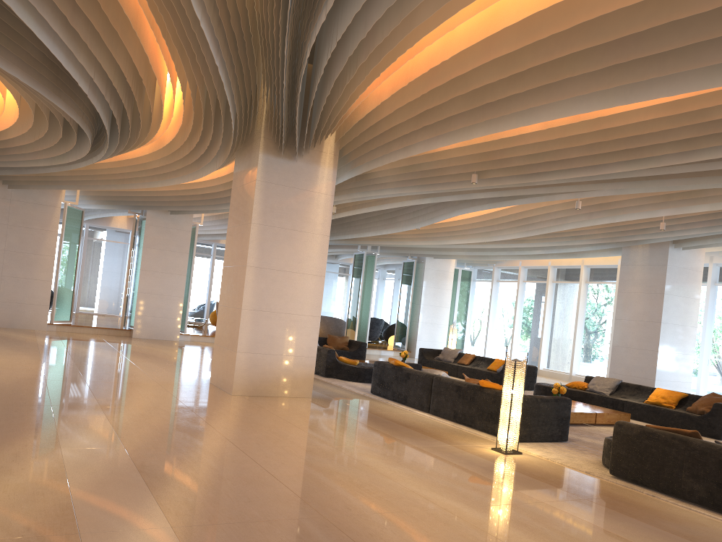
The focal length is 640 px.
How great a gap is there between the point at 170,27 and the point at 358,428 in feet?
15.6

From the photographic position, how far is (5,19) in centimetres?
654

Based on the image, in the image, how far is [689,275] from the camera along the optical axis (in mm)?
13952

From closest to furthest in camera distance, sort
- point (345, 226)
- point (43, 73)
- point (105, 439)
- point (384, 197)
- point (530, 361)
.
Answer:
point (105, 439) → point (43, 73) → point (384, 197) → point (345, 226) → point (530, 361)

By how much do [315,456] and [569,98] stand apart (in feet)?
13.8

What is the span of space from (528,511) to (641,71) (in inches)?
147

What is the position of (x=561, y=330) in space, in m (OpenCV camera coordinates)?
(6.23, 1.84, 19.64)

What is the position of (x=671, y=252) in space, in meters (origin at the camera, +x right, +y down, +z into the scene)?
(6.73, -0.41, 13.66)

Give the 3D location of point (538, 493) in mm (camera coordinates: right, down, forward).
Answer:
(1541, 1931, 5434)

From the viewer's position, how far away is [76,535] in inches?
140

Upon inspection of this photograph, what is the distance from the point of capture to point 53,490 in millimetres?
4260

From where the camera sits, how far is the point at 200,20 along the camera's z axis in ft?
16.9

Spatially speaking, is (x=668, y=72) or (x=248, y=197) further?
(x=248, y=197)

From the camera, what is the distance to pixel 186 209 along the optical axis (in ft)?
55.4

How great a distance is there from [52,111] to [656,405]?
10741 mm

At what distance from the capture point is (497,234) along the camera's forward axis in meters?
15.4

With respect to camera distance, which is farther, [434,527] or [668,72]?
[668,72]

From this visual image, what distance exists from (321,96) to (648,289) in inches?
372

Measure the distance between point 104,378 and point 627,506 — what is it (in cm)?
743

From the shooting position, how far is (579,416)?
9629 millimetres

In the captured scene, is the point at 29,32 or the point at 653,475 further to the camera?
the point at 29,32

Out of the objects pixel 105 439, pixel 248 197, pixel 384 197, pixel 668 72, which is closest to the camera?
pixel 668 72

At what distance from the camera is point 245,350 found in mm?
9319
